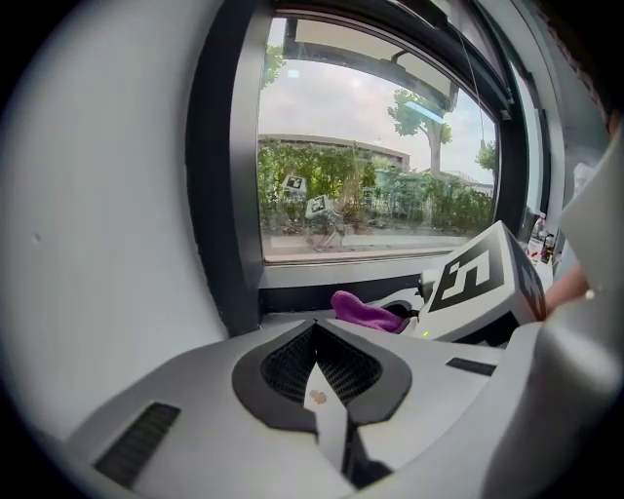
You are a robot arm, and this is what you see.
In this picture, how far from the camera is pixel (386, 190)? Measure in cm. Approx. 29.1 cm
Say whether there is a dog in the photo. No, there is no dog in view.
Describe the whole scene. A light-colored gripper with dark, textured jaws points toward a dark-framed window, with a soft purple item and a white block bearing a black square marker nearby. Greenery, trees and a building are visible outside under a cloudy sky. Part of a person's arm and some bottles appear on the right.
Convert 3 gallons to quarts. 3 gallons is 12 quarts.
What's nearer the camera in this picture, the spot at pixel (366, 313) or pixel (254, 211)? The spot at pixel (366, 313)
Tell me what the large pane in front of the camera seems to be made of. It seems to be made of clear glass.
